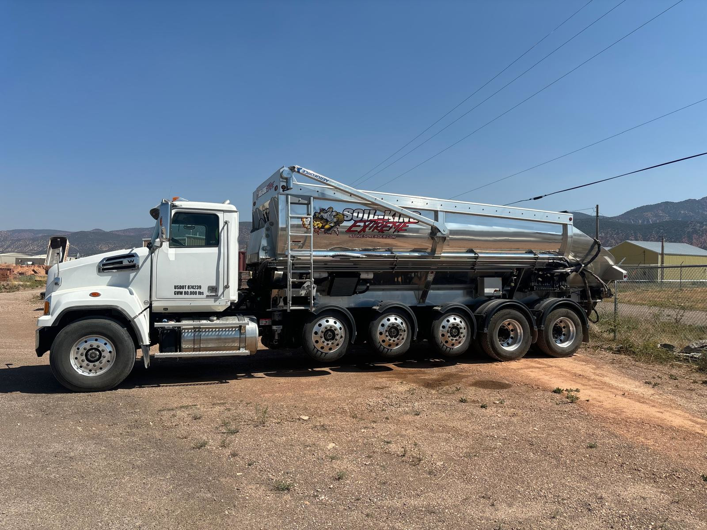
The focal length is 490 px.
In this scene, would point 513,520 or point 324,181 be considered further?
point 324,181

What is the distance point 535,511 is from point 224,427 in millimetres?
3611

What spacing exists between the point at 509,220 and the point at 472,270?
1.39 metres

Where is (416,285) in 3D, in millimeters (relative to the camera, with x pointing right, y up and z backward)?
(1301, -425, -10164)

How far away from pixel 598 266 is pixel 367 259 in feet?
20.4

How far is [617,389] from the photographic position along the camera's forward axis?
8.12 metres

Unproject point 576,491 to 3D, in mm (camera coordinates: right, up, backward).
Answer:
(1946, -1977, -4285)

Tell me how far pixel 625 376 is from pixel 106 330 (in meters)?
9.04

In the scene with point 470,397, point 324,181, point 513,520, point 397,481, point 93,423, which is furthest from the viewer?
point 324,181

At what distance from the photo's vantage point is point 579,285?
11.9 m

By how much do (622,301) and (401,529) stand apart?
1584 cm

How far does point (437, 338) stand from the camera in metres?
9.74

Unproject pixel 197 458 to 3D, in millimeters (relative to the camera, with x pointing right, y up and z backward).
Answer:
(-1566, -1948, -4945)

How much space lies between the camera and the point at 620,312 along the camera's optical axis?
14.9 m

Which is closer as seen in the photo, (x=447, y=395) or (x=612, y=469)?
(x=612, y=469)

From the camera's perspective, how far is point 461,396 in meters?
7.50

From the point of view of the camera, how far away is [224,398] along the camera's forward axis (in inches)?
291

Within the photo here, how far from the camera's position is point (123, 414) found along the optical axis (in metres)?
6.47

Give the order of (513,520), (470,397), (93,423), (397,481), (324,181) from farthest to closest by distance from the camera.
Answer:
1. (324,181)
2. (470,397)
3. (93,423)
4. (397,481)
5. (513,520)

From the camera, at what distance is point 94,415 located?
6383mm

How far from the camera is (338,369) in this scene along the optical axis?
9727 millimetres

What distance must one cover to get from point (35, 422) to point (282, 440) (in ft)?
10.4

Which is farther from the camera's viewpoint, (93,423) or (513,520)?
(93,423)
